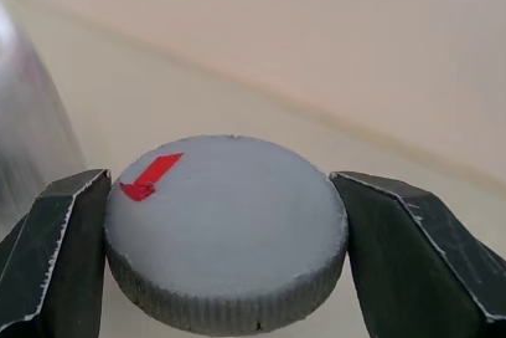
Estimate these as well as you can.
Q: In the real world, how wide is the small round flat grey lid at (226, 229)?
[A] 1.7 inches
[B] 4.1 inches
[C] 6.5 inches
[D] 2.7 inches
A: [A]
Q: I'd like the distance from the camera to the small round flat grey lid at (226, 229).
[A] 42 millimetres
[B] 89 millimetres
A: [B]
